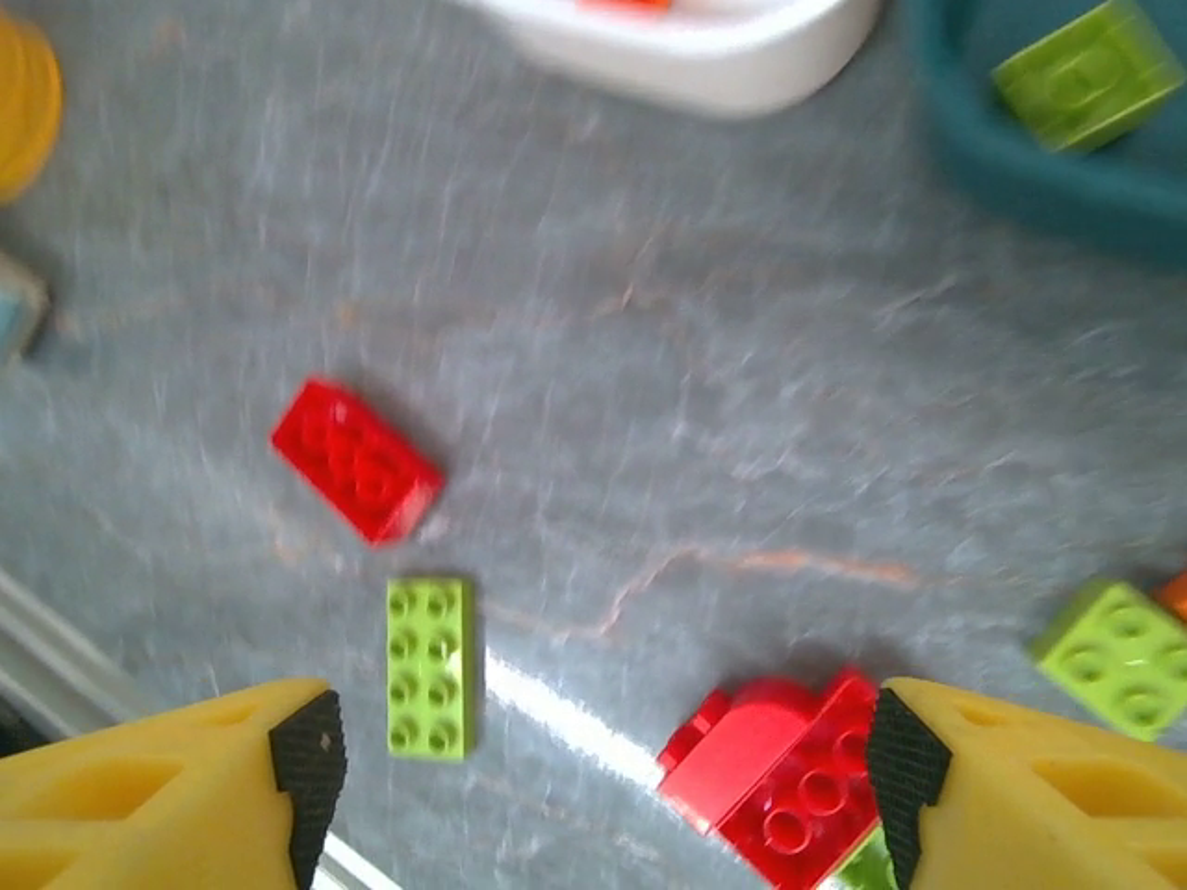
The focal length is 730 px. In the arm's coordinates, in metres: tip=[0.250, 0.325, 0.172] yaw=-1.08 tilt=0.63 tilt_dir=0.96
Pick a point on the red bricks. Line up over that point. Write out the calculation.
Red bricks: pixel (779, 770)
Where the gripper would land: (751, 587)
Offset right in the picture ≈ 0.010 m
Offset up in the picture ≈ -0.051 m
Picture right, in the arm's axes = (cos(yaw), sin(yaw)) = (cos(-1.08), sin(-1.08)) = (0.471, -0.882)
Picture up, in the arm's axes = (-sin(yaw), cos(yaw)) = (0.882, 0.471)
Move = offset right × picture right + offset up × picture up = 0.010 × (0.471, -0.882) + (-0.051) × (0.882, 0.471) = (-0.040, -0.033) m
New position = tip + move = (0.250, 0.325) + (-0.040, -0.033) = (0.210, 0.292) m
Distance to move = √((-0.040)² + (-0.033)²) = 0.052 m
Lined up already (within 0.02 m)? 0.052 ≥ 0.02, so no
